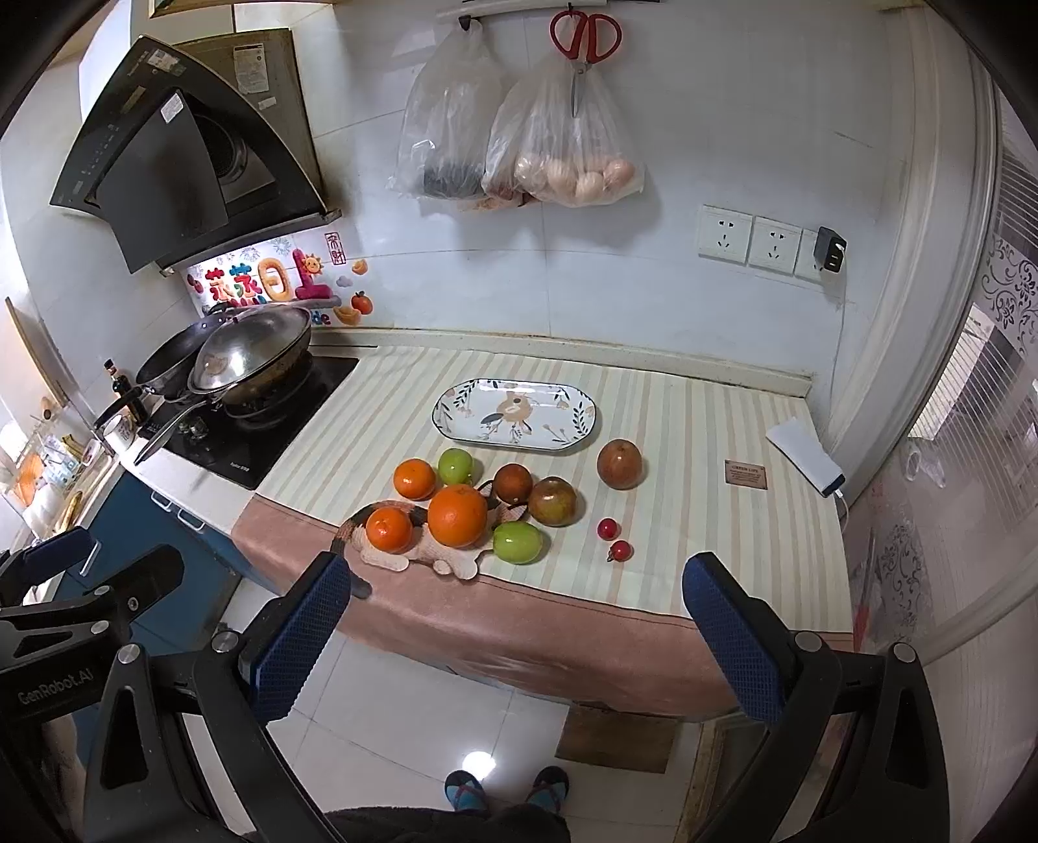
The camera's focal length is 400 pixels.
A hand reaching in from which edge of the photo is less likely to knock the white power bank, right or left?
Left

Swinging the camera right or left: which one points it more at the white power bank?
Right

